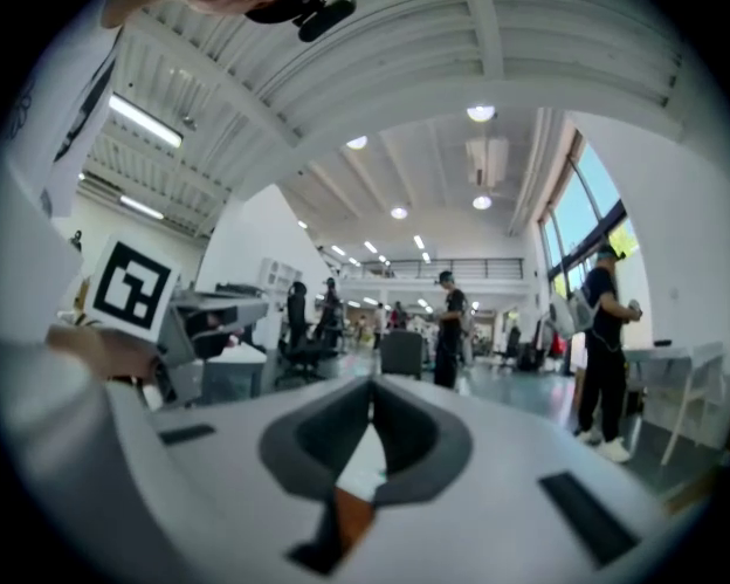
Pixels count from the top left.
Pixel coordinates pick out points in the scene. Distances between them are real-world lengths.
- the spot at (240, 267)–the spot at (280, 300) distance: 1.2 meters
- farther target (the spot at (242, 246), the spot at (280, 300)): the spot at (280, 300)
- lens-to-spot at (501, 376) distance: 3.1 meters
- the spot at (240, 267) minus the spot at (226, 256) depth: 0.7 meters
- the spot at (450, 260) distance to camera: 5.8 meters
- the spot at (418, 165) camera range: 4.6 meters
- point-to-point distance the spot at (226, 256)–the spot at (501, 376): 5.8 meters
